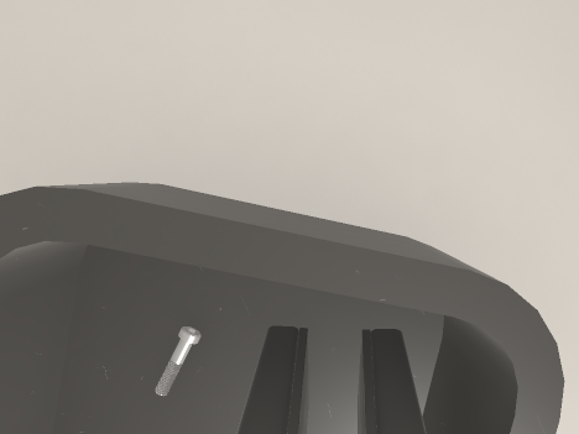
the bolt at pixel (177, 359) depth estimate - 117 millimetres
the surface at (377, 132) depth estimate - 119 millimetres
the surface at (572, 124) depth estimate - 119 millimetres
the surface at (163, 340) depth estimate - 120 millimetres
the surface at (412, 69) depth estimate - 118 millimetres
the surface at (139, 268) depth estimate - 119 millimetres
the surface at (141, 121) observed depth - 120 millimetres
